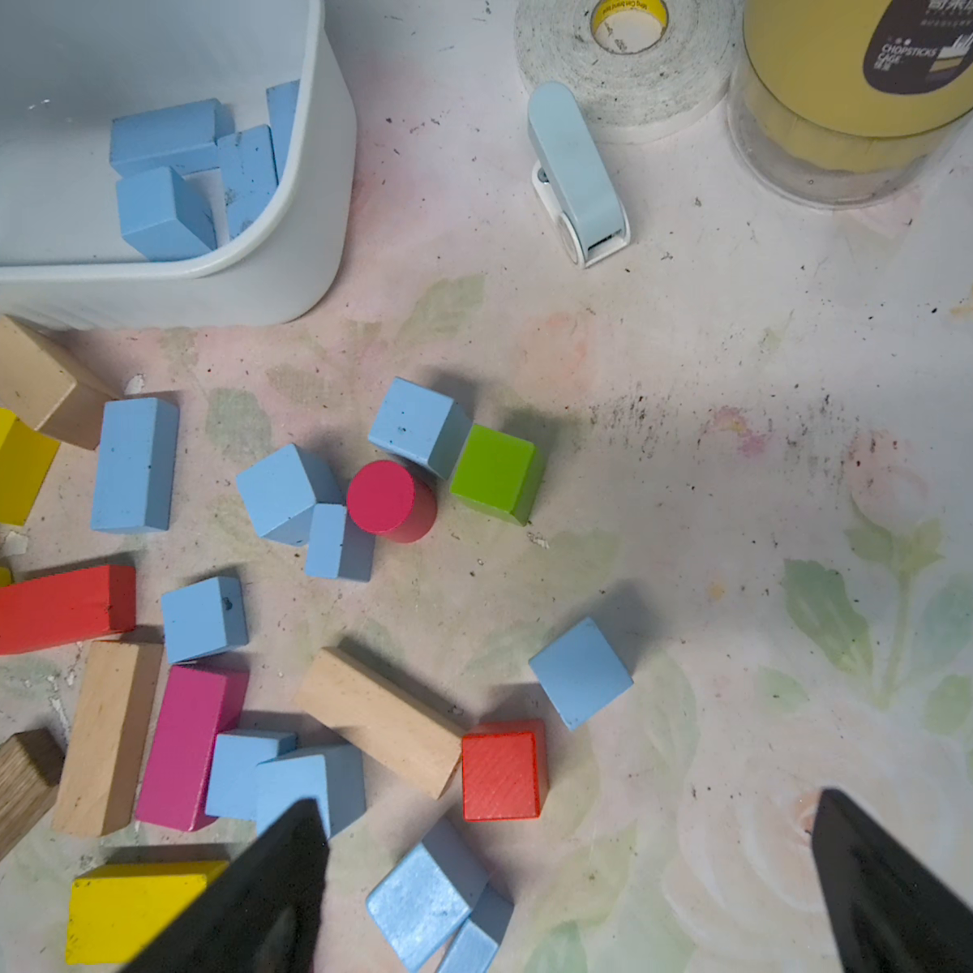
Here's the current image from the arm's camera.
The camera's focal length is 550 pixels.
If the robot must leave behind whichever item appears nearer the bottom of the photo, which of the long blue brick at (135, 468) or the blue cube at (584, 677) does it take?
the long blue brick
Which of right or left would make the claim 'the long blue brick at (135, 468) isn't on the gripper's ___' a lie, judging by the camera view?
left
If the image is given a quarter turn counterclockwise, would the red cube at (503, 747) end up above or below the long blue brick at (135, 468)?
above
